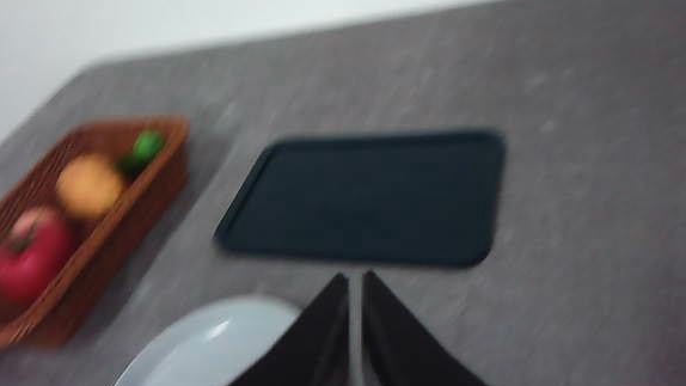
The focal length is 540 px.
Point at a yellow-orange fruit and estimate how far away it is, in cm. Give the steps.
Pixel: (90, 185)
Endpoints: (65, 210), (112, 162)
Size in the image = √((112 − 65)² + (210 − 162)²) = 67 px
Real size ≈ 7.1 cm
Depth = focal length × real size / size in the image = 540 × 7.1 / 67 = 57.2 cm
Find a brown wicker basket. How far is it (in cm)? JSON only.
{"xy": [140, 204], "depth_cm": 55.1}
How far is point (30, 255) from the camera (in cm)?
49.3
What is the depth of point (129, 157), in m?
0.61
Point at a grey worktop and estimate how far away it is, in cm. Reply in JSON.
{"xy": [606, 91], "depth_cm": 51.7}
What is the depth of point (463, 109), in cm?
56.5
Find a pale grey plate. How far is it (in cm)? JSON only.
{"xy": [188, 366], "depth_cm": 43.0}
